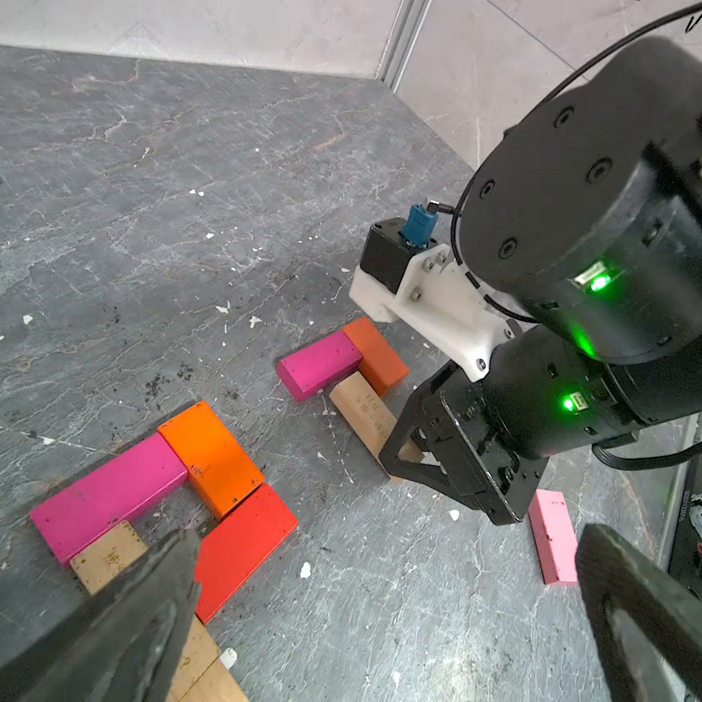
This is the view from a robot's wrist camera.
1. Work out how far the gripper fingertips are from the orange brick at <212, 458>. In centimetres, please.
Straight-line range from the fingertips to the orange brick at <212, 458>: 15.8 cm.
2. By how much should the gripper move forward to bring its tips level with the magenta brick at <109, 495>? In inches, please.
The forward offset of the magenta brick at <109, 495> from the gripper's fingertips along the gripper's pointing direction is 2.9 in.
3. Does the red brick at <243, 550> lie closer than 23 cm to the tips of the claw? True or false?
True.
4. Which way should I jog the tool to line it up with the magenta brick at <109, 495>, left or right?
Horizontally, the magenta brick at <109, 495> is offset from the gripper to the left.
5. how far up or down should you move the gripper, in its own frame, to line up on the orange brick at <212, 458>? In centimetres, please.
The gripper's vertical error to the orange brick at <212, 458>, expressed in its own frame, is 6.7 cm down.
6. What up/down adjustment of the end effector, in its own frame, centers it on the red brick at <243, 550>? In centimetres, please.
The TCP, moving up or down in the gripper's frame to center on the red brick at <243, 550>, needs to go 9.3 cm down.
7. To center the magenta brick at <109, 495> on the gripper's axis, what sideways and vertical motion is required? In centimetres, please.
The alignment correction needed for the magenta brick at <109, 495> in gripper coordinates is 13.5 cm left and 6.1 cm down.
